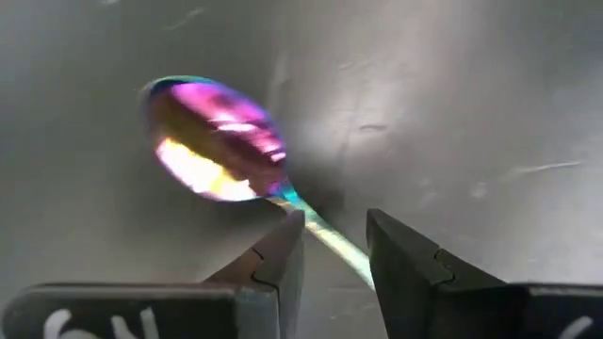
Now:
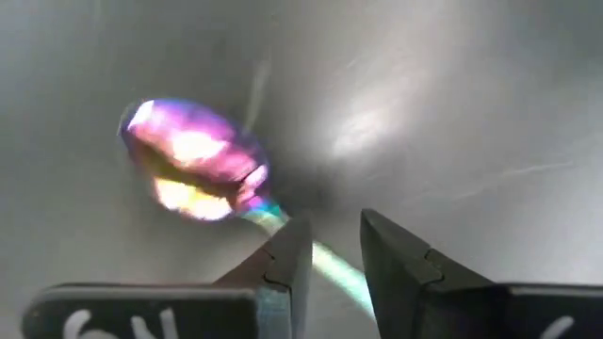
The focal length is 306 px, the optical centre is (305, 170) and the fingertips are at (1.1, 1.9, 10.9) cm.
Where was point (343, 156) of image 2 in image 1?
[351, 155]
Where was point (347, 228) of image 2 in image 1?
[355, 227]
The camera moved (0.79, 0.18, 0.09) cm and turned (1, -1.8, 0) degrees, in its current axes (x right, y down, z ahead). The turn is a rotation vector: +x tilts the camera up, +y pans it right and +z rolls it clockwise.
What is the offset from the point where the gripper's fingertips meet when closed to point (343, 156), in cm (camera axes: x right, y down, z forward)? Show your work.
Same point in image 1: (351, 155)
Lens distortion: small
With the camera's turn undone = (351, 155) rotated by (-1, 1.8, 0) degrees = (361, 160)
Shift in x = 361 − 343 = 18 px
Pixels from centre = 361 − 305 = 56 px
Depth = (focal length × move right − pixels from centre × move ahead) / shift = (306 × 0.79 − 56 × 0.09) / 18 = (241.74 − 5.04) / 18 = 236.7 / 18 = 13.1 cm
Right of the camera = (x − centre x) × depth / focal length = (343 − 305) × 13.1 / 306 = 1.6 cm
Down from the camera = (y − centre y) × depth / focal length = (156 − 170) × 13.1 / 306 = -0.6 cm
From the fingertips = (right, down, depth) − fingertips = (1.6, -0.6, 13.1) − (1.1, 1.9, 10.9) = (0.5, -2.5, 2.2) cm
Between the fingers? no
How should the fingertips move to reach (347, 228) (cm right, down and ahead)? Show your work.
Same point in image 1: (355, 227)
Lens distortion: small
With the camera's turn undone = (355, 227) rotated by (-1, 1.8, 0) degrees = (365, 233)
Shift in x = 365 − 347 = 18 px
Pixels from centre = 365 − 305 = 60 px
Depth = (focal length × move right − pixels from centre × move ahead) / shift = (306 × 0.79 − 60 × 0.09) / 18 = (241.74 − 5.4) / 18 = 236.34 / 18 = 13.1 cm
Right of the camera = (x − centre x) × depth / focal length = (347 − 305) × 13.1 / 306 = 1.8 cm
Down from the camera = (y − centre y) × depth / focal length = (228 − 170) × 13.1 / 306 = 2.5 cm
From the fingertips = (right, down, depth) − fingertips = (1.8, 2.5, 13.1) − (1.1, 1.9, 10.9) = (0.7, 0.6, 2.2) cm
Between the fingers? no
